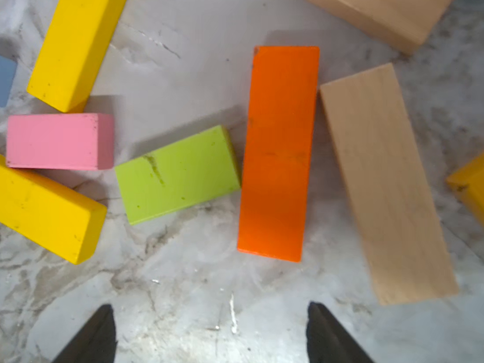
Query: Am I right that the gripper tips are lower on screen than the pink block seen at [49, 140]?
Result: Yes.
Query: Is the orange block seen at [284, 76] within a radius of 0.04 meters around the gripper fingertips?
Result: No.
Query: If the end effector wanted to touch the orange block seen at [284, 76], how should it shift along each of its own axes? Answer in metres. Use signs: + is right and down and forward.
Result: [0.031, -0.057, 0.069]
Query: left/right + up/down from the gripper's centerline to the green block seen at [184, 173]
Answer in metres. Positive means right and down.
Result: [-0.014, -0.015]
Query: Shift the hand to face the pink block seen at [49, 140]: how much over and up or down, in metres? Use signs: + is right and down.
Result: [-0.090, -0.021]
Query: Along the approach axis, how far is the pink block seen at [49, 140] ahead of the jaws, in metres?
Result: 0.083
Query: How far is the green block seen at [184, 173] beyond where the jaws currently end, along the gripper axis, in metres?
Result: 0.060
